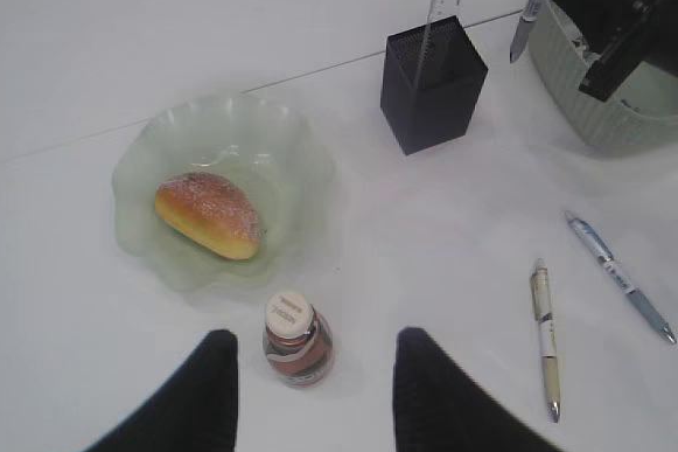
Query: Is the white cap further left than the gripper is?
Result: yes
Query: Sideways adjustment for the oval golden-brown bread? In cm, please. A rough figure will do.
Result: left: 10 cm
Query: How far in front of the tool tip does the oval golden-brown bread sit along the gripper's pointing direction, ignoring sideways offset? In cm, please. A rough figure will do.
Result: 40 cm
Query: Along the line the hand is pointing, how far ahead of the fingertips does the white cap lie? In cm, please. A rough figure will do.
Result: 23 cm
